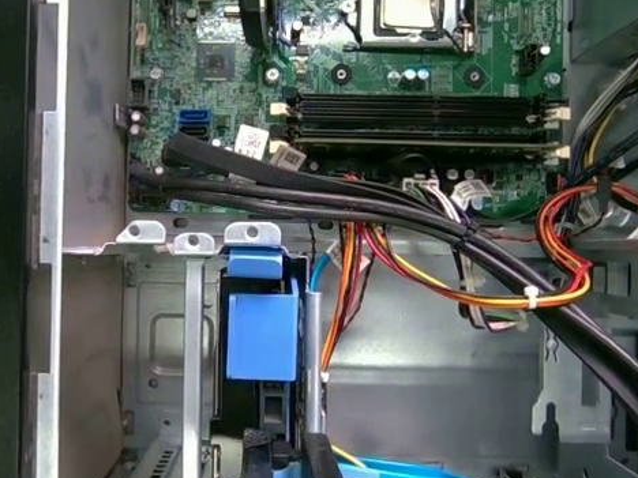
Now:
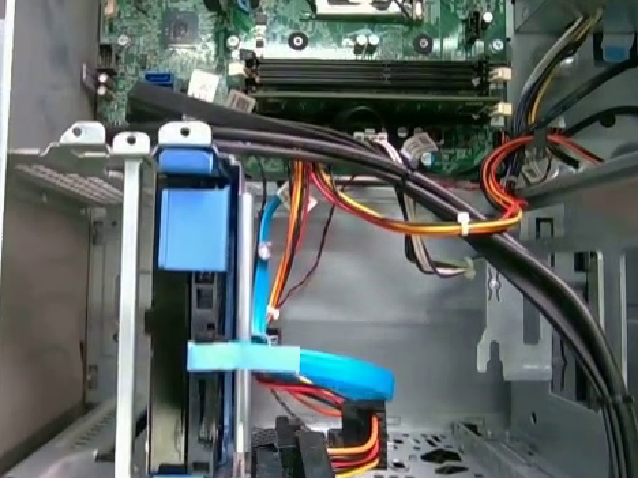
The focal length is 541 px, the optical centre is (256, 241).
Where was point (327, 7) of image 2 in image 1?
[373, 38]
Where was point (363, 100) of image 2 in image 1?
[414, 146]
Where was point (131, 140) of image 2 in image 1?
[193, 240]
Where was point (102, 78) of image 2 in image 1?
[136, 116]
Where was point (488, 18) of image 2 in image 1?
[546, 51]
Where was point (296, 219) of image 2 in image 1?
[348, 281]
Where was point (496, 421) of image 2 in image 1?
[541, 467]
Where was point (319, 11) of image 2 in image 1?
[364, 42]
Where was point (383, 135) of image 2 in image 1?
[434, 181]
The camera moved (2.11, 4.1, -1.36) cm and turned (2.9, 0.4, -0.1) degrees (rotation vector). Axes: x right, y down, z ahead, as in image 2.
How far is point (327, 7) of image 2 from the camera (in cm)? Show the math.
Same point in image 1: (373, 38)
Lens distortion: small
With the camera's turn undone = (373, 38) rotated by (-2.9, -0.4, 0.1) degrees = (367, 69)
Parallax in y = 69 − 7 = 62 px
Pixels from centre = 69 − 241 = -172 px
Depth = (focal length × move down − pixels from centre × move ahead) ÷ parallax = (541 × 4.1 − (-172) × (-1.36)) ÷ 62 = (2218.1 − 233.92) ÷ 62 = 1984.18 ÷ 62 = 32.0 cm
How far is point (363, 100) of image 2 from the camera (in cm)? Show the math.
Same point in image 1: (414, 146)
Lens distortion: small
With the camera's turn undone = (414, 146) rotated by (-2.9, -0.4, 0.1) degrees = (409, 174)
Parallax in y = 174 − 100 = 74 px
Pixels from centre = 174 − 241 = -67 px
Depth = (focal length × move down − pixels from centre × move ahead) ÷ parallax = (541 × 4.1 − (-67) × (-1.36)) ÷ 74 = (2218.1 − 91.12) ÷ 74 = 2126.98 ÷ 74 = 28.7 cm
